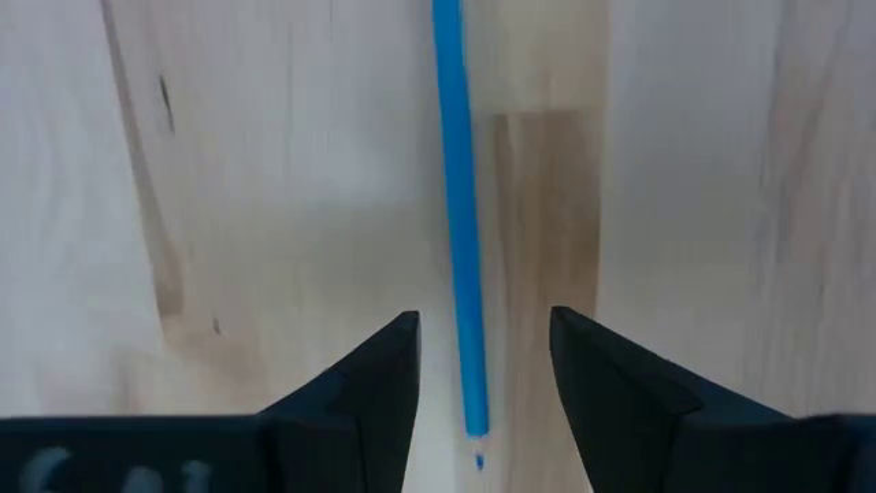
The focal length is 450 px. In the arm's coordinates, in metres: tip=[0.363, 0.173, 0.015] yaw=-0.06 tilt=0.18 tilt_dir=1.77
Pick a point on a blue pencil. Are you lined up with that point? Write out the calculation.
Blue pencil: at (456, 218)
Going straight down, the gripper lands at: (481, 306)
Offset right in the picture ≈ -0.008 m
Offset up in the picture ≈ 0.026 m
Picture right, in the arm's axes = (cos(yaw), sin(yaw)) = (cos(-0.06), sin(-0.06)) = (0.998, -0.060)
Picture up, in the arm's axes = (-sin(yaw), cos(yaw)) = (0.060, 0.998)
Move = offset right × picture right + offset up × picture up = -0.008 × (0.998, -0.060) + 0.026 × (0.060, 0.998) = (-0.006, 0.026) m
Goal = tip + move = (0.363, 0.173) + (-0.006, 0.026) = (0.357, 0.199) m
Distance to move = √((-0.006)² + 0.026²) = 0.027 m
Lined up (within 0.02 m)? 0.027 ≥ 0.02, so no
